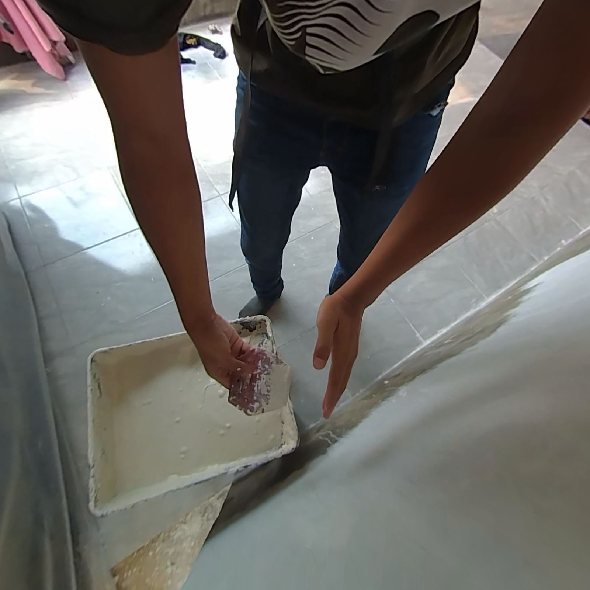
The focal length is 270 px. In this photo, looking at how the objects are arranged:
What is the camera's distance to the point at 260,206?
1.944 feet

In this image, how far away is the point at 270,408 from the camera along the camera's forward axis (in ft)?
1.312

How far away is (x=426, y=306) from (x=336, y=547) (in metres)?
1.101

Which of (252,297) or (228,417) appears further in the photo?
(252,297)

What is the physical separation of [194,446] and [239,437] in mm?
84

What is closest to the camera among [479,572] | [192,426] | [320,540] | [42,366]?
[479,572]

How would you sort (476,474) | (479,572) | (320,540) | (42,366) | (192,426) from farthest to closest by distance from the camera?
(42,366) > (192,426) > (320,540) > (476,474) > (479,572)

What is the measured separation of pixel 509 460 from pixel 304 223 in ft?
3.870

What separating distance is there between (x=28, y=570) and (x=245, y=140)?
2.958ft

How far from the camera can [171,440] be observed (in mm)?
515

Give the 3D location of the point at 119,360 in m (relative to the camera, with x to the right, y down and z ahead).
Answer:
(-0.358, 0.133, 0.545)

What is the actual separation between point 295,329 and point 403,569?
2.968ft

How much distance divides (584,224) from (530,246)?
402 millimetres

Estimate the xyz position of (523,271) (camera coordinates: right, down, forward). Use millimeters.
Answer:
(1100, -115, 1290)

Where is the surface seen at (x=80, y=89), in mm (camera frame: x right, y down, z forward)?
(-1166, -1122, 1457)

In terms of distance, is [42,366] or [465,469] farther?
[42,366]

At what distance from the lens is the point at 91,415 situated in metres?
0.469

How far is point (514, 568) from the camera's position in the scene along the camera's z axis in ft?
0.482

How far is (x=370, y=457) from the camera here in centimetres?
39.9

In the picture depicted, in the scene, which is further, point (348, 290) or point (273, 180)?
point (273, 180)

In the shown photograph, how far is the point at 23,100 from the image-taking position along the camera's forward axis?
56.18 inches

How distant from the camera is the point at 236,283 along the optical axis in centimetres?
114.1

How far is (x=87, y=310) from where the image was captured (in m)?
1.034
